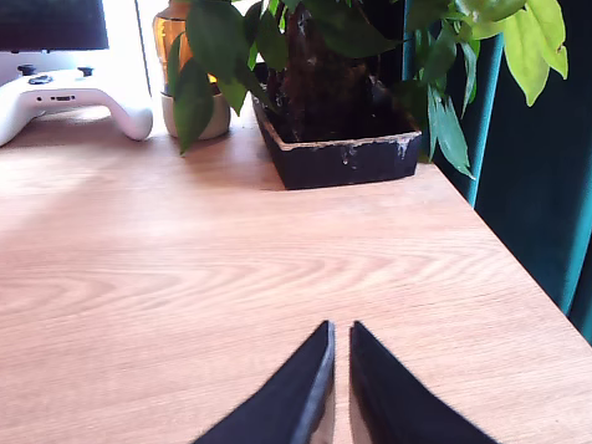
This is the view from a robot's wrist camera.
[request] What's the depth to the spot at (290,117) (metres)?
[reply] 0.505
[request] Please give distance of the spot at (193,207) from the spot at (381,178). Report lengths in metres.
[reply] 0.157
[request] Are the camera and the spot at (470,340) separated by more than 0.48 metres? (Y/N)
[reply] N
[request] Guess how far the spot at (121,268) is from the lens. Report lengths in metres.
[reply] 0.379
